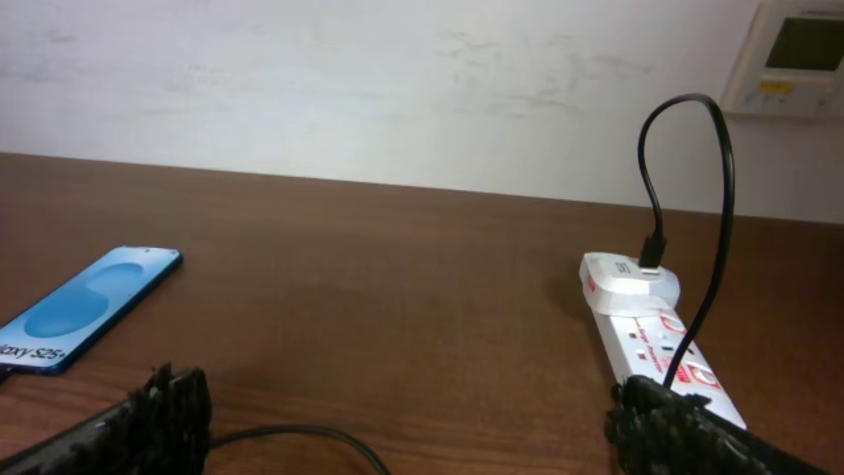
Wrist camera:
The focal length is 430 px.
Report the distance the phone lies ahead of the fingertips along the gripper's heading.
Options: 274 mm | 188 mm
188 mm
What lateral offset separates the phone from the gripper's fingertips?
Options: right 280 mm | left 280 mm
left 280 mm
